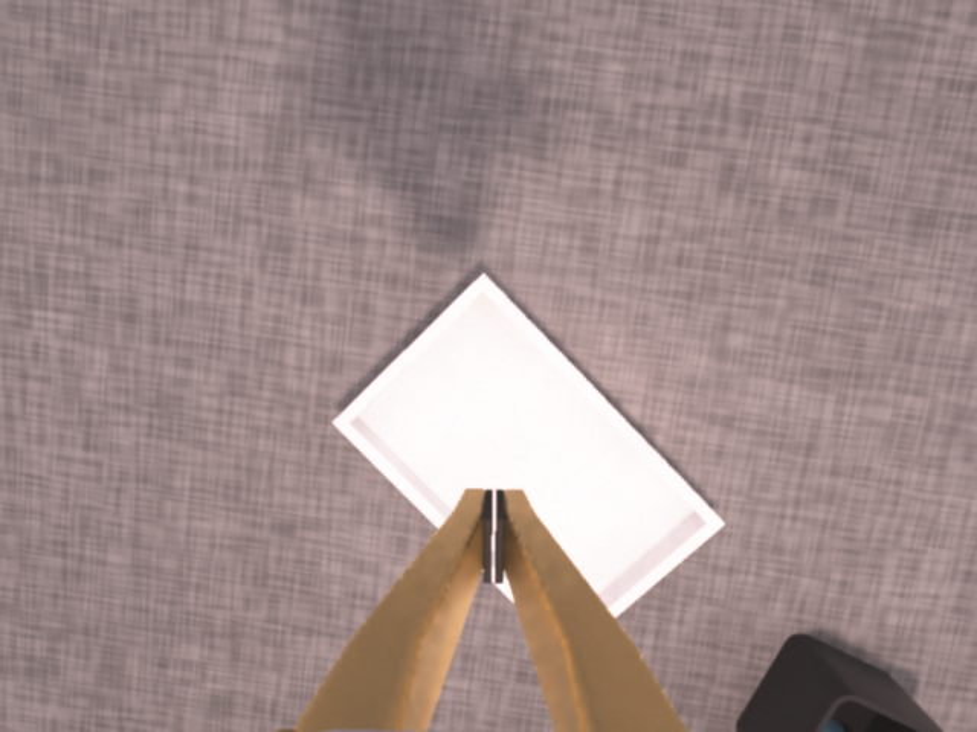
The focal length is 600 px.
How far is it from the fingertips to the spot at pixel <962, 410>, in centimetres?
About 38 cm.
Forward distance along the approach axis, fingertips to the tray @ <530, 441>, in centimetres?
Something like 24 cm.
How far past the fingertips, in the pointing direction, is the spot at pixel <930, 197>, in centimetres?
It's 23 cm.
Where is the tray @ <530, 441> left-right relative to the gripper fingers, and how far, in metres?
0.02 m to the right or so.
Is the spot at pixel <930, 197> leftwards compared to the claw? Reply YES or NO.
NO
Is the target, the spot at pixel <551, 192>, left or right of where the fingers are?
Hmm, right.
